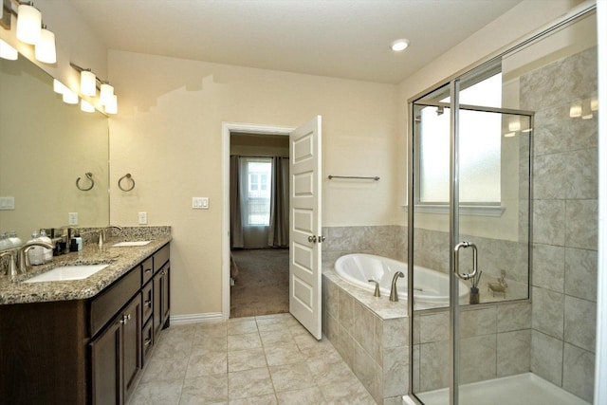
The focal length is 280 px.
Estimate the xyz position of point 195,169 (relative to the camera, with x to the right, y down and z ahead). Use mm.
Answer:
(-1078, -332, 2754)

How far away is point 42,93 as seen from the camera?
1704 mm

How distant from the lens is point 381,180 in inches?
131

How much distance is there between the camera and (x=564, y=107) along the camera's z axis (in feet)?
4.77

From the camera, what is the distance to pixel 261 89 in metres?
2.94

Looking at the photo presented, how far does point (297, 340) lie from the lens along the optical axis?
7.99ft

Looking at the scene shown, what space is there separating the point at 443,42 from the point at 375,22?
76 cm

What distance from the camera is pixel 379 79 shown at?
3209 mm

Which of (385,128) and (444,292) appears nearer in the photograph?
(444,292)

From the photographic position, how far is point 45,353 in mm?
1059

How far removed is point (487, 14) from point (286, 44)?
62.4 inches

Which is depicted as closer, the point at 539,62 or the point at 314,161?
the point at 539,62

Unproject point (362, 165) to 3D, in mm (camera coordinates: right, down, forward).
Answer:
(704, -439, 3266)

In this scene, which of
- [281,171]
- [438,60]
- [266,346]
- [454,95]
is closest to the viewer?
[454,95]

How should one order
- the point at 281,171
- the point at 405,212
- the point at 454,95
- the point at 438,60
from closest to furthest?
the point at 454,95 < the point at 438,60 < the point at 405,212 < the point at 281,171

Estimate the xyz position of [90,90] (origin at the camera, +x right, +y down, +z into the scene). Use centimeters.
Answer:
(-162, -85, 209)

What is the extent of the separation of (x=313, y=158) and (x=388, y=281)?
1530 millimetres

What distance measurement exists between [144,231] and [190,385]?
1.45 m

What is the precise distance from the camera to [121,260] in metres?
1.58

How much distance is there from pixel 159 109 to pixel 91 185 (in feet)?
3.05

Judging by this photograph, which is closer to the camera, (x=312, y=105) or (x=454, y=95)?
(x=454, y=95)

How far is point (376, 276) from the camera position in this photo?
2977 mm

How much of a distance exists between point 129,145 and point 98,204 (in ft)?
2.02
